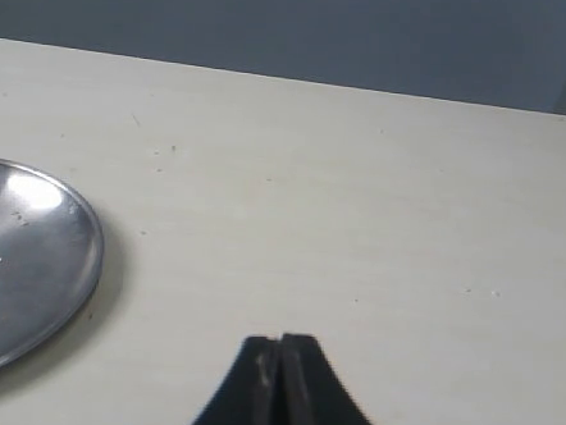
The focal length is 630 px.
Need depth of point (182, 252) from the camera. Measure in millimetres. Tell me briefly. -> The camera is separated from point (182, 252) by 412 millimetres.
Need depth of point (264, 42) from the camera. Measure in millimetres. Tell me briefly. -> The camera is separated from point (264, 42) by 920 millimetres.
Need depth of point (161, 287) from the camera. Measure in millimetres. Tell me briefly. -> The camera is separated from point (161, 287) by 383 millimetres.
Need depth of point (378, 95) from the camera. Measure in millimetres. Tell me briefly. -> The camera is separated from point (378, 95) by 663 millimetres.
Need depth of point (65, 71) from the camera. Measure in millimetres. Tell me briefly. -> The camera is separated from point (65, 71) by 606 millimetres.
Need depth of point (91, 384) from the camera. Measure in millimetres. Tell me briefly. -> The camera is separated from point (91, 384) by 320 millimetres.
